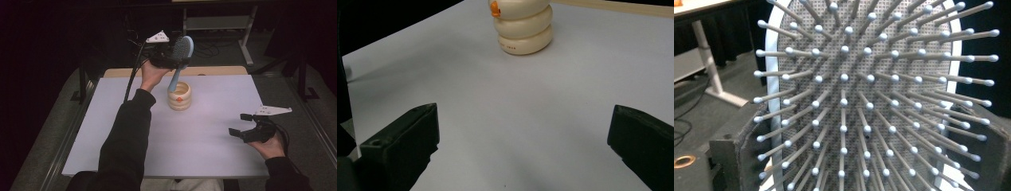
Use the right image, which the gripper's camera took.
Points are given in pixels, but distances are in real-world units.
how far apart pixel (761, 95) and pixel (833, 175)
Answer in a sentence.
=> Pixel (761, 95) and pixel (833, 175) are 1.8 meters apart.
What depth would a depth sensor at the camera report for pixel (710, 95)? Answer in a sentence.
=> As far as I can tell, pixel (710, 95) is 1.7 meters from the camera.
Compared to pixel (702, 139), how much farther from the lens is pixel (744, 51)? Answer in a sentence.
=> Along the optical axis, pixel (744, 51) is offset behind pixel (702, 139) by 1.0 meters.
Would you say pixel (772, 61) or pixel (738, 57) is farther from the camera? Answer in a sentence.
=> Between pixel (772, 61) and pixel (738, 57), the object deeper in the scene is pixel (738, 57).
